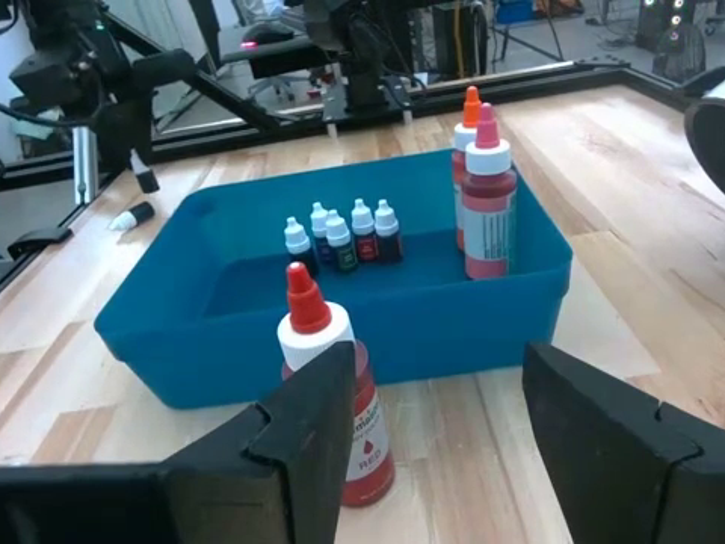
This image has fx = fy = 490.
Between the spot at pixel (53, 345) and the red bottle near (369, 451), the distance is 29 centimeters.
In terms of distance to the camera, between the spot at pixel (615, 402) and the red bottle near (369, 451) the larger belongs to the red bottle near (369, 451).
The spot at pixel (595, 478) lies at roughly 7 centimeters from the camera.
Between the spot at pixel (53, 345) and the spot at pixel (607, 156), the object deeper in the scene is the spot at pixel (607, 156).
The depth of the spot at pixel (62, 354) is 37 centimeters.
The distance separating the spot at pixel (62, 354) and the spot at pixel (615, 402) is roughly 39 centimeters.
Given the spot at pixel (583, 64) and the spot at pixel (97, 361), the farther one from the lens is the spot at pixel (583, 64).
